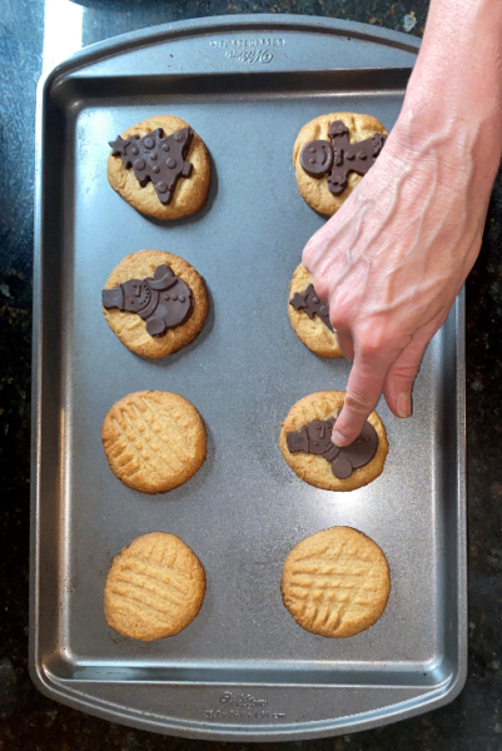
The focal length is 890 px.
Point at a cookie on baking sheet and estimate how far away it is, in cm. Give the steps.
Pixel: (336, 582)
Opposite edges: (299, 625), (371, 540)
Size in the image = √((371 - 299)² + (625 - 540)²) = 111 px
Physical size ≈ 7.2 cm
Distance = focal length × physical size / size in the image = 890 × 7.2 / 111 = 57.7 cm
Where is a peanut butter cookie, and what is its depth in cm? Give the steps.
Pixel: (155, 303)
Opposite edges: (123, 259), (185, 346)
Size in the image = √((185 - 123)² + (346 - 259)²) = 107 px
Physical size ≈ 7.1 cm
Distance = focal length × physical size / size in the image = 890 × 7.1 / 107 = 59.1 cm
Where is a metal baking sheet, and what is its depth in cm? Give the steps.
Pixel: (230, 401)
Opposite edges: (185, 25), (266, 736)
Size in the image = √((266 - 185)² + (736 - 25)²) = 716 px
Physical size ≈ 47.3 cm
Distance = focal length × physical size / size in the image = 890 × 47.3 / 716 = 58.8 cm
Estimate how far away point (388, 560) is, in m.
0.577
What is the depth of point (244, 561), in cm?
58.2
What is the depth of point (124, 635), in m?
0.583
